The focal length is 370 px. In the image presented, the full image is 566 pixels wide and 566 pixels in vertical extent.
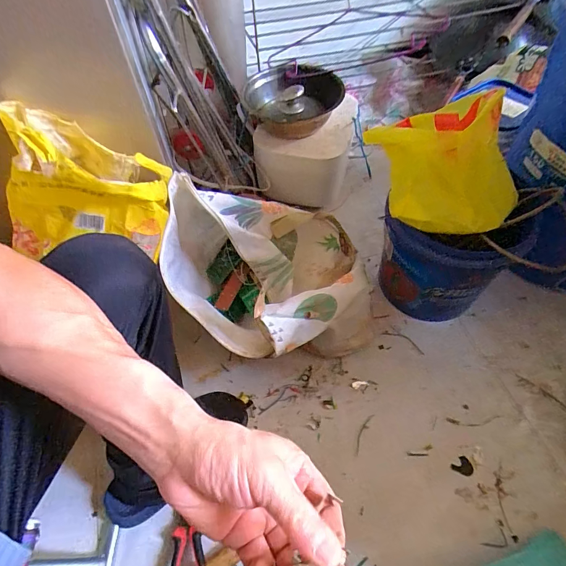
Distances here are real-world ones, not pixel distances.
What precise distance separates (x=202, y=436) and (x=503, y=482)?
0.631 metres

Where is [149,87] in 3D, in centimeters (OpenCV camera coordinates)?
(-26.1, -38.2, 71.6)

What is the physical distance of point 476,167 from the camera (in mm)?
528

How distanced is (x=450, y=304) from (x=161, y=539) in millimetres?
684

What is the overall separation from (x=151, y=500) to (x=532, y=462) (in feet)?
2.204

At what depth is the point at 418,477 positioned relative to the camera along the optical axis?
0.648 meters

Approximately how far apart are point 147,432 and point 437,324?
71.2 cm

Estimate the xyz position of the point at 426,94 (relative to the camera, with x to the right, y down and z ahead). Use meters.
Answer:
(0.479, -0.628, 1.222)

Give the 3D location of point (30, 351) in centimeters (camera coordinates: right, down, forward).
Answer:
(-18.8, 5.1, 27.3)

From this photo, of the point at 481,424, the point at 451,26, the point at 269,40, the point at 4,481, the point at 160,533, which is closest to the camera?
the point at 4,481

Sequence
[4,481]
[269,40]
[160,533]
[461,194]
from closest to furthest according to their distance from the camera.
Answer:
1. [4,481]
2. [461,194]
3. [160,533]
4. [269,40]

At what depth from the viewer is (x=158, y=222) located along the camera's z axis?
1.762ft

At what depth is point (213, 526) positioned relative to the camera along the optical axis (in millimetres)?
256

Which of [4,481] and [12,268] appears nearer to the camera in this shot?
[12,268]

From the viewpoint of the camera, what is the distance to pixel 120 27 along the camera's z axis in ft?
1.812

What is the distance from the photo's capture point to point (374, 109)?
1261 mm

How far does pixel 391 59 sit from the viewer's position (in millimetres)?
1205

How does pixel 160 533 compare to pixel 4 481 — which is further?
pixel 160 533

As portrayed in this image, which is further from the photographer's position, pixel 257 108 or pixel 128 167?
pixel 257 108

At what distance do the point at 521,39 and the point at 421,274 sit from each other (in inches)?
32.35

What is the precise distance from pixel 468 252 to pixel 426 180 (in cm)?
14.9

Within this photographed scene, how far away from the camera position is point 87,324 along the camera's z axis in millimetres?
294

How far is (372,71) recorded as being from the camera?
1226 mm
